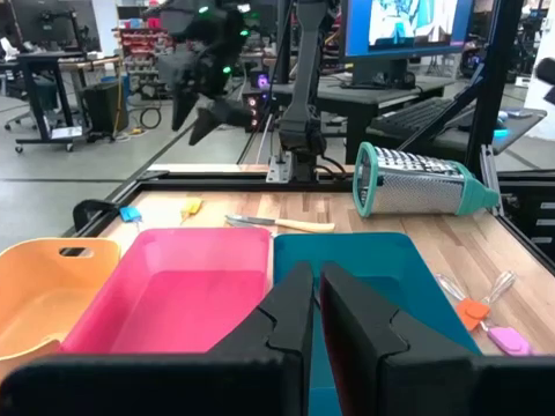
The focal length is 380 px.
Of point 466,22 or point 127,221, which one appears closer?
point 127,221

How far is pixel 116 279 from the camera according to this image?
431 millimetres

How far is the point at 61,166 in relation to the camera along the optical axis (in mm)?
3312

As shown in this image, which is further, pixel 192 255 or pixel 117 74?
pixel 117 74

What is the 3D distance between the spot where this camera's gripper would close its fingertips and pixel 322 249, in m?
0.43

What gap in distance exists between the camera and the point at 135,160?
11.221ft

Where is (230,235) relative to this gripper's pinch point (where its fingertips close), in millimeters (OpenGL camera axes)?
(-78, -19, -428)

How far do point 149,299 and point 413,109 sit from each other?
96.6 cm

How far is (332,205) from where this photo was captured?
778 mm

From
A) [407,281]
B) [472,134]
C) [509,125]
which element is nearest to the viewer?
[407,281]

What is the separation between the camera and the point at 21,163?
3414 mm

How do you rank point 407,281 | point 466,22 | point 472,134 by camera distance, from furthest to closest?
1. point 466,22
2. point 472,134
3. point 407,281

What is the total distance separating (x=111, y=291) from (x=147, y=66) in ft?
16.08

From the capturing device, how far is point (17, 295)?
1.536ft

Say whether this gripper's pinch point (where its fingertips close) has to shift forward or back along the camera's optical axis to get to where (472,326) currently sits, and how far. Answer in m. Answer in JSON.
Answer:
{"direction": "forward", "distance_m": 0.315}

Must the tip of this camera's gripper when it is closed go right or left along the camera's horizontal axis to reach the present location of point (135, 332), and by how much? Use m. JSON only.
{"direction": "left", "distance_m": 0.174}

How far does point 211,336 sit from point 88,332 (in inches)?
4.98

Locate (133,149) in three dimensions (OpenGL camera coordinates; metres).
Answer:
(-1.414, 0.573, -3.690)

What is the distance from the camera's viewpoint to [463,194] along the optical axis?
0.69 metres

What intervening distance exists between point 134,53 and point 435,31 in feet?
13.72

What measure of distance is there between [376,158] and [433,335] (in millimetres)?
661

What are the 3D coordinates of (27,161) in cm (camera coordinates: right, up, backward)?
(-230.3, 43.1, -344.5)

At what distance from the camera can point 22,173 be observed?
10.446 ft

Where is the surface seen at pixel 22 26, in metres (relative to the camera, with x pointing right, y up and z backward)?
(-2.462, 1.759, -3.621)

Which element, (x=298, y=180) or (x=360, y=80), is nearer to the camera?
(x=298, y=180)

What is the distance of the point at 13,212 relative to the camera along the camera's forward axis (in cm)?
256.6

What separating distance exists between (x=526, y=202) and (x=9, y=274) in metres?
0.95
